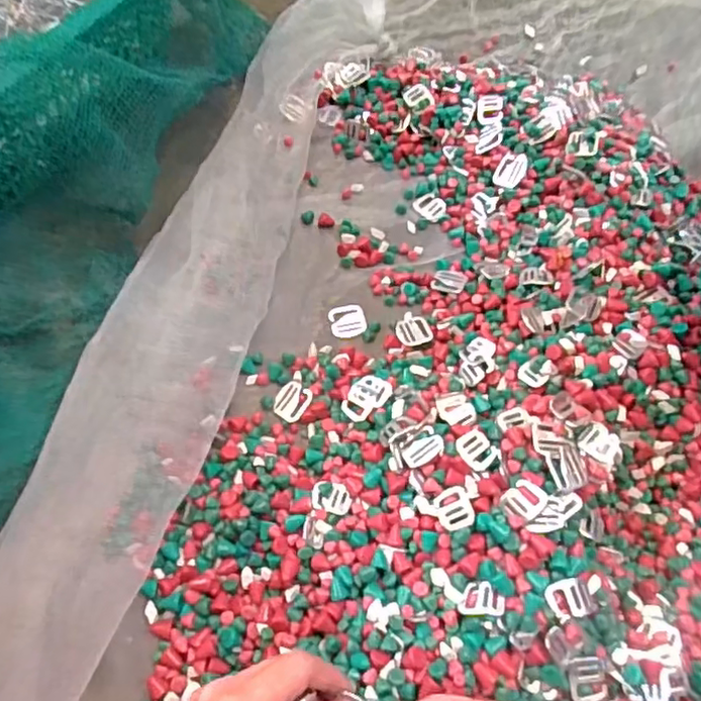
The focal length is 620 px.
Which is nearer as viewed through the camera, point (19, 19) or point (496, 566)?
point (496, 566)

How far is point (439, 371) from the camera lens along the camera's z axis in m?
0.591

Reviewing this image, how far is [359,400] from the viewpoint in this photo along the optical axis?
553 millimetres

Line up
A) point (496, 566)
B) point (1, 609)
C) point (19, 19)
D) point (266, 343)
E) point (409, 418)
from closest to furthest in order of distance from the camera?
point (1, 609)
point (496, 566)
point (409, 418)
point (266, 343)
point (19, 19)

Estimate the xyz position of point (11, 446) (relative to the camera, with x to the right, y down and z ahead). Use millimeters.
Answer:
(-285, 81, 526)

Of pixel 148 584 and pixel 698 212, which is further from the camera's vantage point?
pixel 698 212

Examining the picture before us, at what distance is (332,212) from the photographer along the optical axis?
674mm

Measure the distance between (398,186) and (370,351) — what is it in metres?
0.208

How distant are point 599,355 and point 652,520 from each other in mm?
150

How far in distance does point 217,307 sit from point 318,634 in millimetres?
271

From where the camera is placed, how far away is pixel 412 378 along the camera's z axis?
0.578 meters

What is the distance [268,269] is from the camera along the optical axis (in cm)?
58.5

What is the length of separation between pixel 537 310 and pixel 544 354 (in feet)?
0.181

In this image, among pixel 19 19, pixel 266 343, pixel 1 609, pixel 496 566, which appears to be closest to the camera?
pixel 1 609

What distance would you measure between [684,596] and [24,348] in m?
0.607

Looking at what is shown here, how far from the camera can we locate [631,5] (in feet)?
2.738

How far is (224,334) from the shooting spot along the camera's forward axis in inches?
20.92

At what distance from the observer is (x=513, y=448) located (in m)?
0.514

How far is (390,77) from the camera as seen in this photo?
2.363ft

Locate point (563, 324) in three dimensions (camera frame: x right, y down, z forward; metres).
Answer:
(0.200, -0.024, 0.589)

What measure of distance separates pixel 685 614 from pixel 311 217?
19.38 inches

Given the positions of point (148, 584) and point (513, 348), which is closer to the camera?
point (148, 584)

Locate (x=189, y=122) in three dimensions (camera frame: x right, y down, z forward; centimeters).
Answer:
(-18.5, -26.2, 71.8)
